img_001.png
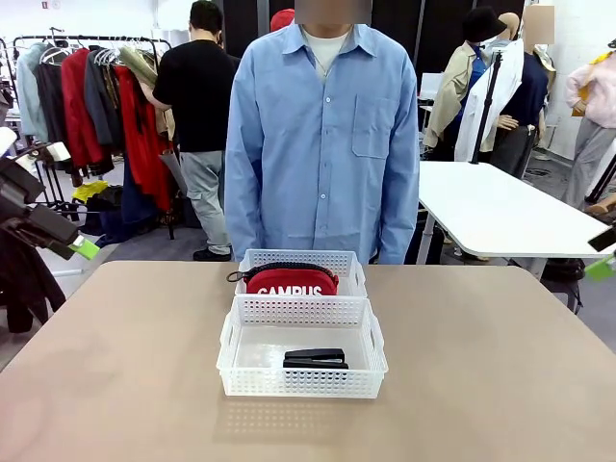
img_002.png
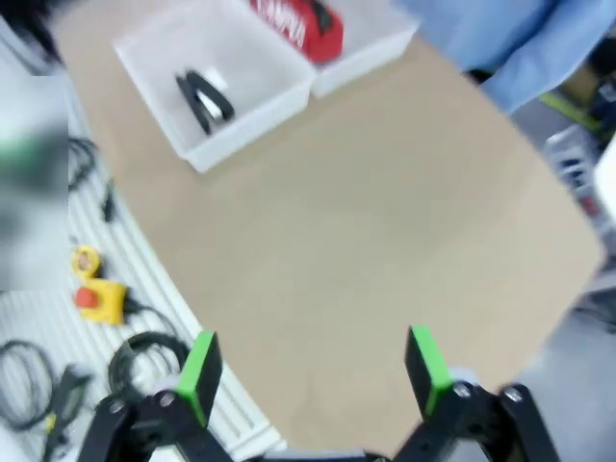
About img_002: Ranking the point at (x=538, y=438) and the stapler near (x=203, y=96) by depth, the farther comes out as the stapler near (x=203, y=96).
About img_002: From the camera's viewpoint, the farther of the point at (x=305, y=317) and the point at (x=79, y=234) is the point at (x=79, y=234).
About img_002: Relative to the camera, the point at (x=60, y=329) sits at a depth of 22 in.
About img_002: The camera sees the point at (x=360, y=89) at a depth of 21 in.
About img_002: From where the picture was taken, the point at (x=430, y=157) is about 20 in away.
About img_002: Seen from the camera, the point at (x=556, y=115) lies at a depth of 63 in.
